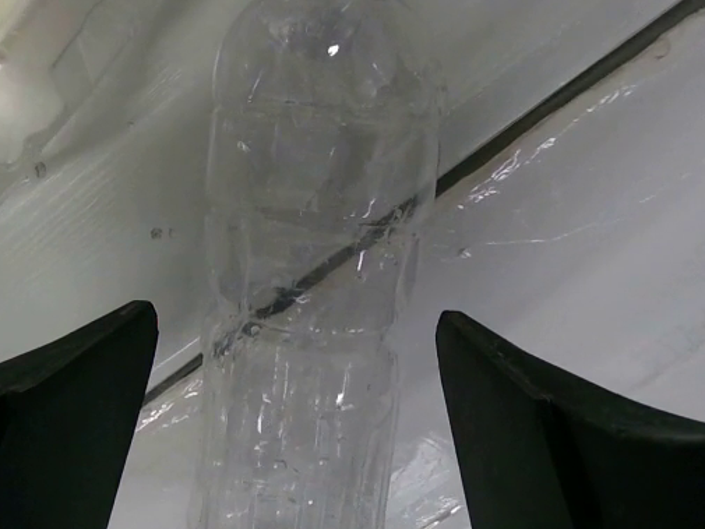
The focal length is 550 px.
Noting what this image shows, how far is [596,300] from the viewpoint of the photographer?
23.5cm

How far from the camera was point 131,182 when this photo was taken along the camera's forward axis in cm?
16.6

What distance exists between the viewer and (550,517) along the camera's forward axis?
0.256 feet

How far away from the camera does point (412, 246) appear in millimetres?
199

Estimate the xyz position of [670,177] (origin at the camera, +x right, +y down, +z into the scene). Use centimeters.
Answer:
(12.3, -3.3, 21.8)

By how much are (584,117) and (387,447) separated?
150mm

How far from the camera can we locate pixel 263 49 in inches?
6.16

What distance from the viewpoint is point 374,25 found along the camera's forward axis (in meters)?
0.161

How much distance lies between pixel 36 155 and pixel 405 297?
13.2 cm

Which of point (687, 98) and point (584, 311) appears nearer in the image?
point (687, 98)

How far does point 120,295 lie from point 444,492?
0.581ft

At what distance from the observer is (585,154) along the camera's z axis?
0.669 ft

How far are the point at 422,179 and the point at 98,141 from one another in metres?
0.103

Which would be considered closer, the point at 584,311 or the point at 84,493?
the point at 84,493

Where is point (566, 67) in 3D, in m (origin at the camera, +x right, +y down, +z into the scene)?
(0.072, -0.067, 0.190)

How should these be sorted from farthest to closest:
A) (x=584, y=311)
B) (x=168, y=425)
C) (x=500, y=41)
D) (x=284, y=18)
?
(x=584, y=311) > (x=168, y=425) > (x=500, y=41) > (x=284, y=18)

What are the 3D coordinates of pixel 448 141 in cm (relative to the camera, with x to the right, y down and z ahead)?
(3.3, -4.2, 19.0)

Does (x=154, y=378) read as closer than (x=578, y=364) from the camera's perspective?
Yes

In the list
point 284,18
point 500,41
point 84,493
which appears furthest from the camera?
point 500,41

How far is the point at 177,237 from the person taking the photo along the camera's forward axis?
0.177m

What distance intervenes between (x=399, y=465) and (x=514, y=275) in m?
0.099

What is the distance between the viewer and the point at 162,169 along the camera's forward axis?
0.547 ft

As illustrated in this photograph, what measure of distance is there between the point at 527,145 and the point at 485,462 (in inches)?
4.90
